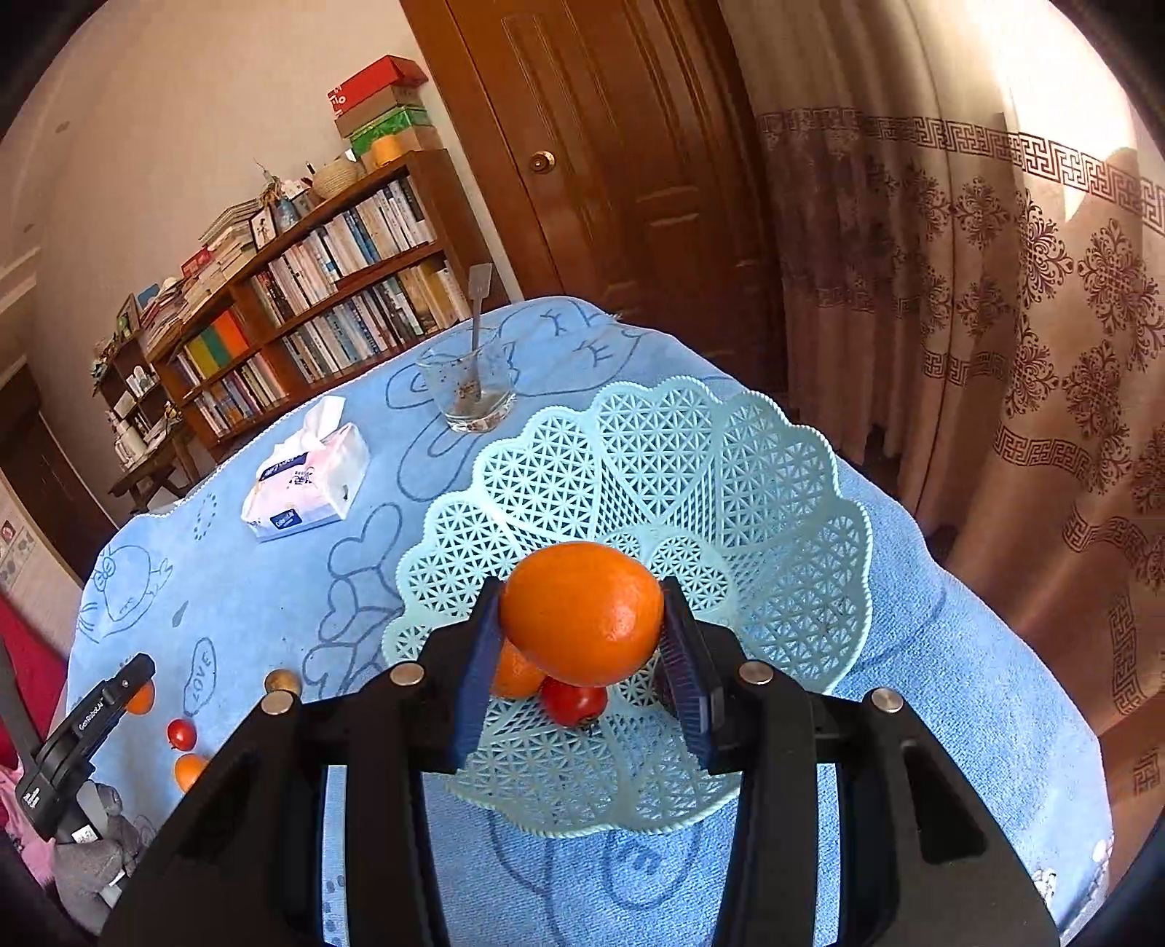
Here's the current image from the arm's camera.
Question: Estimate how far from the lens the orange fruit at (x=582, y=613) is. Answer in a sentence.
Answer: The estimated depth of the orange fruit at (x=582, y=613) from the camera is 10.0 cm.

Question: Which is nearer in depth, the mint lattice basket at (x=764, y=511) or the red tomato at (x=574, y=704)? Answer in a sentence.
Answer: Of the mint lattice basket at (x=764, y=511) and the red tomato at (x=574, y=704), the one in front from the camera's view is the red tomato.

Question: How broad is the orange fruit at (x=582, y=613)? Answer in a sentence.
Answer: The span of the orange fruit at (x=582, y=613) from edge to edge is 4.1 cm.

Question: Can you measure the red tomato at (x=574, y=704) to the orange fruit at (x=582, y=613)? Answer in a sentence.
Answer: The red tomato at (x=574, y=704) and the orange fruit at (x=582, y=613) are 9.3 cm apart.

